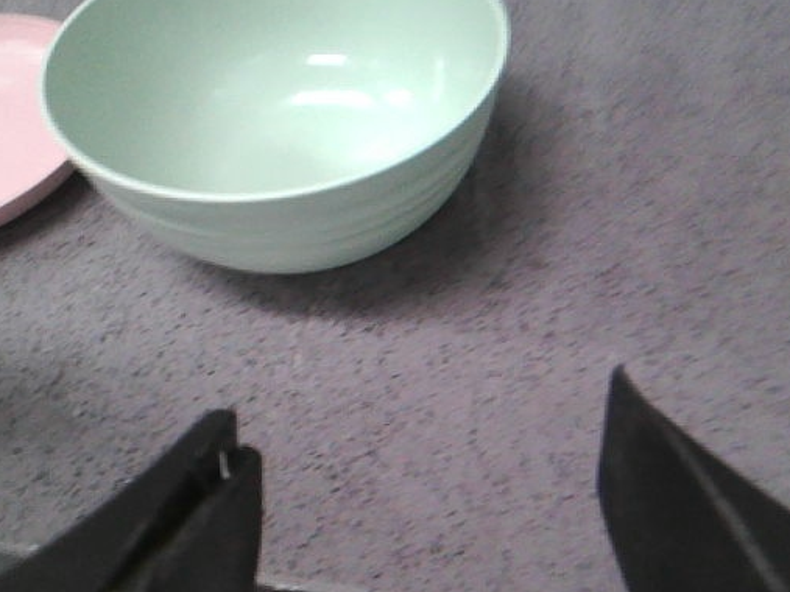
### Can you confirm the bowl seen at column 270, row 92 lies to the right of the end effector?
Options: Yes | No
No

### How much more must the gripper move forward for its fingers to be level with the bowl?
Options: 0.161 metres | 0.328 metres | 0.230 metres | 0.468 metres
0.328 metres

### In the eye-in-hand camera, how far vertically is the bowl from the gripper's approach line?
Up: 0.003 metres

